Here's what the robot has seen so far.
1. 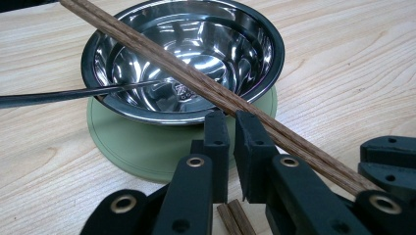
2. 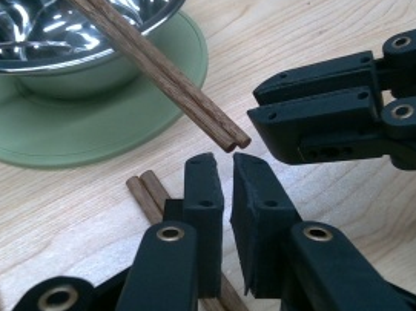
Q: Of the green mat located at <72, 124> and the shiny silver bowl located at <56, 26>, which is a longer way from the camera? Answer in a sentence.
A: That's the shiny silver bowl.
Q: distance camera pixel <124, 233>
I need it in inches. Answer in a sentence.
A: Its depth is about 5.8 inches.
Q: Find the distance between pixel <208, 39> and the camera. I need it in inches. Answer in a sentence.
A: The depth is 9.0 inches.
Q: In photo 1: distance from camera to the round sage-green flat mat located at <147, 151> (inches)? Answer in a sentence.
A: The depth is 6.1 inches.
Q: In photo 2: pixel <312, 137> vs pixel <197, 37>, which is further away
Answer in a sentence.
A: I'd go with pixel <197, 37>.
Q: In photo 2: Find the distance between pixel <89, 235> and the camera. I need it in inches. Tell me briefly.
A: 5.8 inches or so.
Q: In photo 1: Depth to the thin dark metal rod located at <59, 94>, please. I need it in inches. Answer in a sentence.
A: Its depth is about 4.1 inches.
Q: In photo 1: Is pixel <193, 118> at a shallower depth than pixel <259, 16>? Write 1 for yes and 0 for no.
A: 1
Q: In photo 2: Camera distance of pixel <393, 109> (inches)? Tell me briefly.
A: Looks like 3.7 inches.
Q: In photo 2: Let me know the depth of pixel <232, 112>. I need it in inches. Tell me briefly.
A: About 7.4 inches from the camera.
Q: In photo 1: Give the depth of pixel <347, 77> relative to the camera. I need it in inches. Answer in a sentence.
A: That's 7.9 inches.
